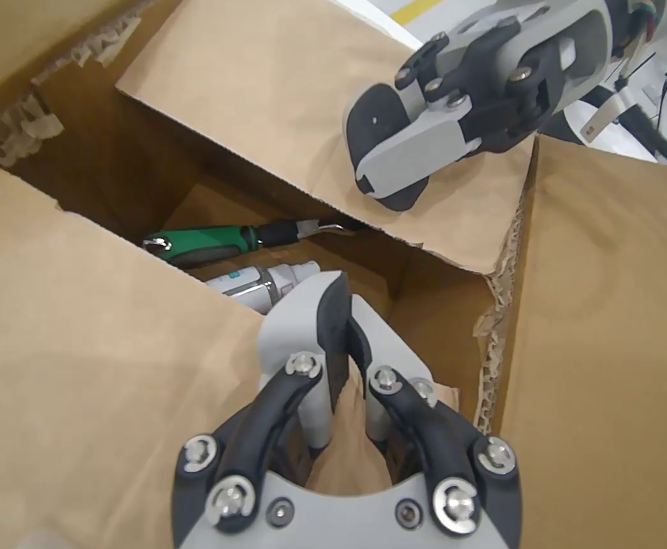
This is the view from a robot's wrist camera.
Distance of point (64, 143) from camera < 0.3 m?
Yes

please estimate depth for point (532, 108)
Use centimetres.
Roughly 11.8 cm

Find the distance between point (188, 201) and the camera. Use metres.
Roughly 0.286 m

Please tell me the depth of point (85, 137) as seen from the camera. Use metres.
Roughly 0.168 m

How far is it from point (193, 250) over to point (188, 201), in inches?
Roughly 2.6 in

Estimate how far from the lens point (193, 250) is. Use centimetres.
Roughly 24.7 cm

